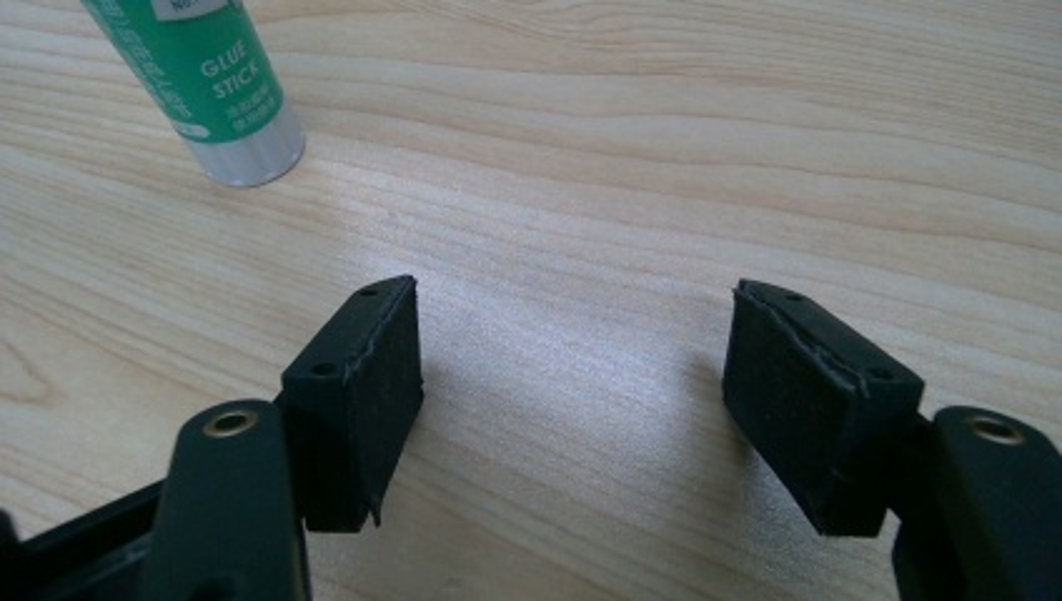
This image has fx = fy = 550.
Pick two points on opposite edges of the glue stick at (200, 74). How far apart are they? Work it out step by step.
Real span ≈ 2.5 cm
Opposite edges: (157, 106), (254, 35)
Span in the image = sqrt((254 - 157)^2 + (106 - 35)^2) = 120 px
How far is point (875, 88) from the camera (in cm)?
14.9
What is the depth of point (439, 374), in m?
0.108
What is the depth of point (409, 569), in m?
0.090
